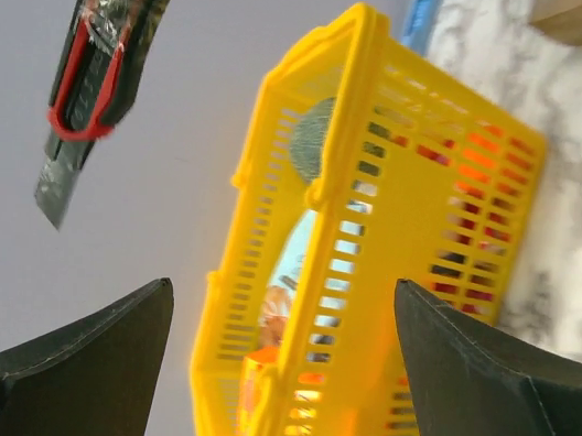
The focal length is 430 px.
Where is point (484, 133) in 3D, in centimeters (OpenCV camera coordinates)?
(17.3, -7.5, 38.2)

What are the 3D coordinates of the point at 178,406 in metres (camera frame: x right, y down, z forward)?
(-0.165, 0.276, 0.620)

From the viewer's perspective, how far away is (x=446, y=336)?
96 millimetres

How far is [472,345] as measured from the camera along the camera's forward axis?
0.086 metres

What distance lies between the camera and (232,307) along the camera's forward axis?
0.621 meters

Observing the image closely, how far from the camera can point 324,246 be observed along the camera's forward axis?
0.324 metres

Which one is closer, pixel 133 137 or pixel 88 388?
pixel 88 388

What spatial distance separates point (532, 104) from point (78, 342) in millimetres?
500

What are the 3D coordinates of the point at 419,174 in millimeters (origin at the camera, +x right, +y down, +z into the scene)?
(108, -36, 362)

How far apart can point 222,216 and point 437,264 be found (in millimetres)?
352

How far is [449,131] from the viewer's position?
1.209 ft

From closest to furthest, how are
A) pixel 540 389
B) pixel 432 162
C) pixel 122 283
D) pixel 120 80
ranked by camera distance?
1. pixel 540 389
2. pixel 120 80
3. pixel 432 162
4. pixel 122 283

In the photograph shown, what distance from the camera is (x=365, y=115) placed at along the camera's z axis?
0.325 meters

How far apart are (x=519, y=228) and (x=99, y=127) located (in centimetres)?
38.7

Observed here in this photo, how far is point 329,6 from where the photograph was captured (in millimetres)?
704

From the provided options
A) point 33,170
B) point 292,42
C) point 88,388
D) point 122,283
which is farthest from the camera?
point 292,42

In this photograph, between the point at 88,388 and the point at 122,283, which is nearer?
the point at 88,388

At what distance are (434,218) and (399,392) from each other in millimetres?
163

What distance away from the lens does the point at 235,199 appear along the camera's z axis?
65.0cm

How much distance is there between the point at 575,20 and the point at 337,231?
0.942ft

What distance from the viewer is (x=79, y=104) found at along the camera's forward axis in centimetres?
19.7

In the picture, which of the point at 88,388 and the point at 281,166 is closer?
the point at 88,388

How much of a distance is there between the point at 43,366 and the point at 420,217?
0.332m
